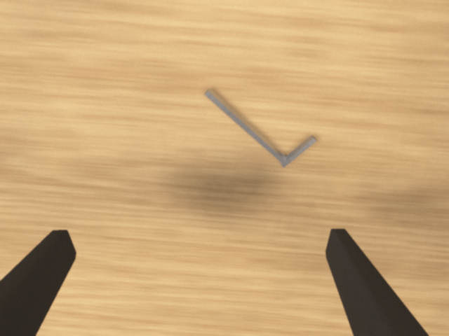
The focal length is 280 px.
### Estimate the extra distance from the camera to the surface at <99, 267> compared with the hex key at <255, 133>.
2.2 in

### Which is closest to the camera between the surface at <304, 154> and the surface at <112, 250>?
The surface at <304, 154>

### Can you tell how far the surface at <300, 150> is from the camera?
5.3 in

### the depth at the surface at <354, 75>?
4.7 in

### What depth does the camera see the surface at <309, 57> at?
4.6 in

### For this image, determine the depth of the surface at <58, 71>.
4.9 in

